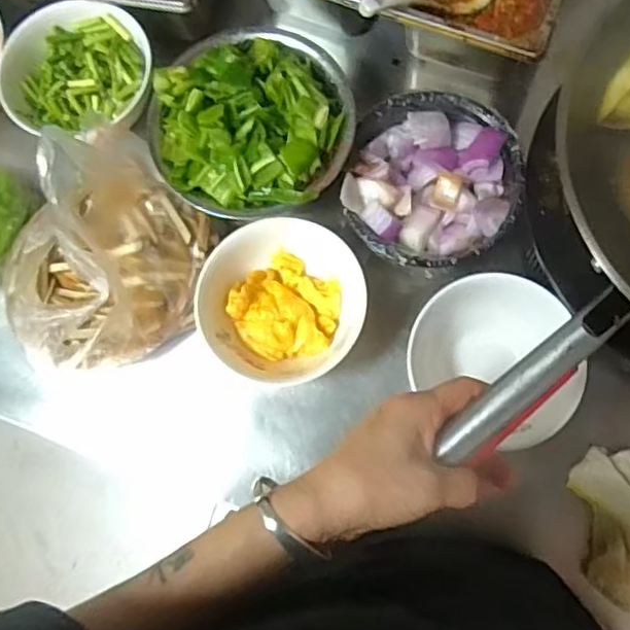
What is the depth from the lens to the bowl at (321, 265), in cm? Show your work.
Opposite edges: (194, 301), (367, 301)
Actual size parallel to the image plane ≈ 15.7 cm
Size in the image = 367 - 194 = 173 px
Focal length ≈ 650 px
Distance from the camera = focal length * actual size / size in the image = 650 * 15.7 / 173 = 59.0 cm
